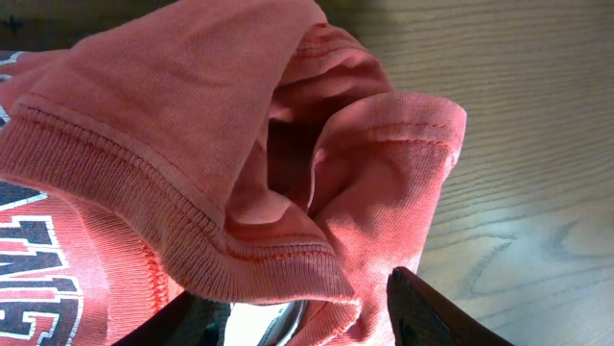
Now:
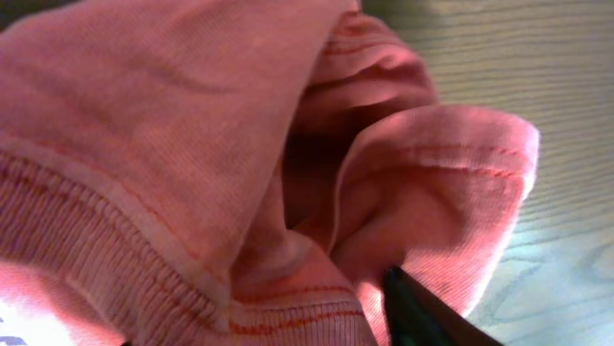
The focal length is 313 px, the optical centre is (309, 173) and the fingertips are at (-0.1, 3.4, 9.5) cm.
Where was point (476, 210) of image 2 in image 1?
[414, 171]
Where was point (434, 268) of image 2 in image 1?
[387, 221]
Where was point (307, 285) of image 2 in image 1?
[287, 232]
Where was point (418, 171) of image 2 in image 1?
[376, 146]
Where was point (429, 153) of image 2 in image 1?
[382, 130]
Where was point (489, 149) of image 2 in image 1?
[424, 124]
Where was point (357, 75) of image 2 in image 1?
[326, 73]
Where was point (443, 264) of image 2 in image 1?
[393, 216]
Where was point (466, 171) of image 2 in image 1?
[408, 142]
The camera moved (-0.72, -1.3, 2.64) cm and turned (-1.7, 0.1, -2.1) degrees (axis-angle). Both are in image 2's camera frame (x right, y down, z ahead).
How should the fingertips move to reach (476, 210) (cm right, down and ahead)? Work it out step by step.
In image 1: (414, 171)
Lens distortion: small
With the camera's turn undone = (414, 171) rotated by (1.7, -0.1, 2.1) degrees = (414, 166)
Disparity in x = 414 − 476 = -62 px
Pixels from centre = 414 − 309 = 105 px
Depth = (focal length × move right − pixels from centre × move ahead) ÷ disparity = (313 × (-0.72) − 105 × 2.64) ÷ (-62) = (-225.36 − 277.2) ÷ (-62) = -502.56 ÷ (-62) = 8.1 cm
Right of the camera = (x − centre x) × depth ÷ focal length = (476 − 309) × 8.1 ÷ 313 = 4.3 cm
Down from the camera = (y − centre y) × depth ÷ focal length = (210 − 173) × 8.1 ÷ 313 = 1.0 cm
From the fingertips = (right, down, depth) − fingertips = (4.3, 1.0, 8.1) − (-0.1, 3.4, 9.5) = (4.4, -2.4, -1.4) cm
Would the fingertips close on that exact spot? no
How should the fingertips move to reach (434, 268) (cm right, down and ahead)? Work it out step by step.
In image 1: (387, 221)
Lens distortion: small
With the camera's turn undone = (387, 221) rotated by (1.7, -0.1, 2.1) degrees = (384, 214)
Disparity in y = 214 − 268 = -54 px
Pixels from centre = 214 − 173 = 41 px
Depth = (focal length × move down − pixels from centre × move ahead) ÷ disparity = (313 × (-1.3) − 41 × 2.64) ÷ (-54) = (-406.9 − 108.24) ÷ (-54) = -515.14 ÷ (-54) = 9.5 cm
Right of the camera = (x − centre x) × depth ÷ focal length = (434 − 309) × 9.5 ÷ 313 = 3.8 cm
Down from the camera = (y − centre y) × depth ÷ focal length = (268 − 173) × 9.5 ÷ 313 = 2.9 cm
From the fingertips = (right, down, depth) − fingertips = (3.8, 2.9, 9.5) − (-0.1, 3.4, 9.5) = (3.9, -0.5, 0.0) cm
Would the fingertips close on that exact spot? maybe
